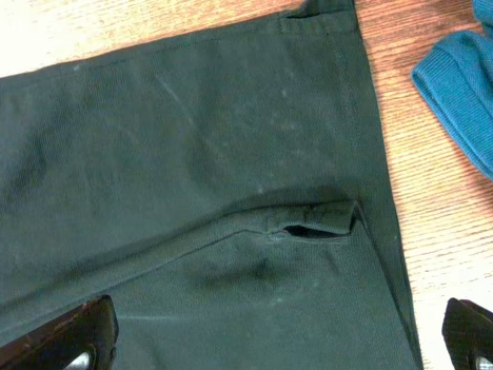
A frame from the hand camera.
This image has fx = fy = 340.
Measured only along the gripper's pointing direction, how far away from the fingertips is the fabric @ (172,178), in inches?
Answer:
4 in
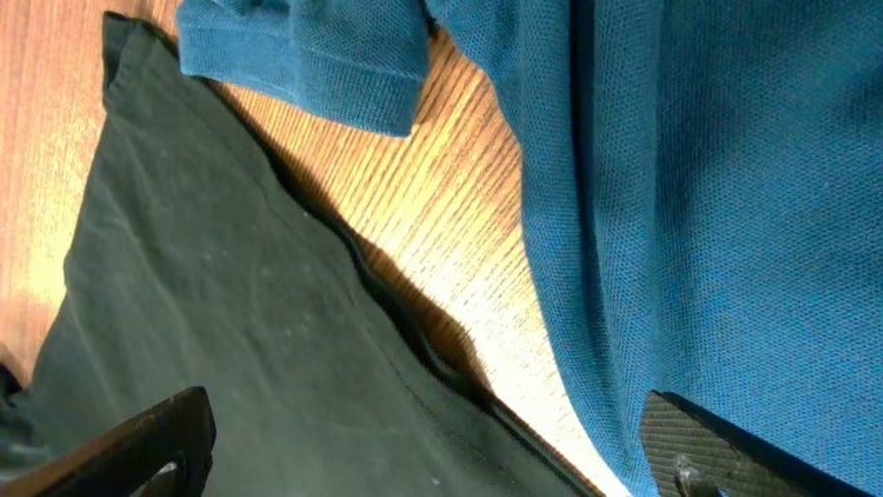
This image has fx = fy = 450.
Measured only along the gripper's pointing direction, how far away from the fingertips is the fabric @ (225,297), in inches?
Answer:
5 in
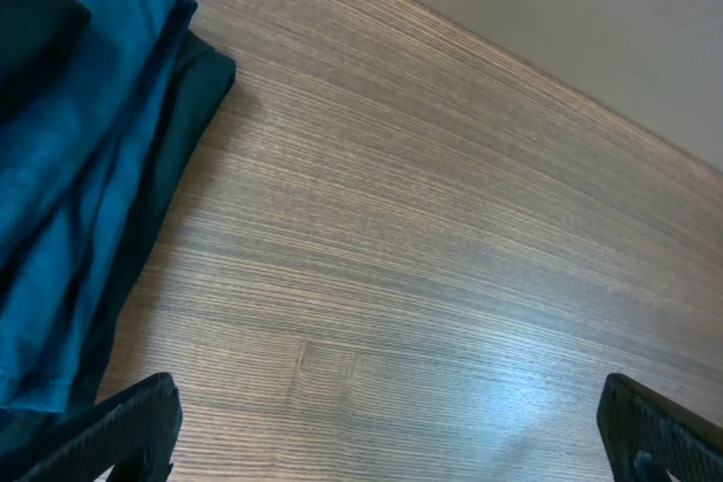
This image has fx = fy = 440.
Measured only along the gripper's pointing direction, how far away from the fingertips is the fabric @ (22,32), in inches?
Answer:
4 in
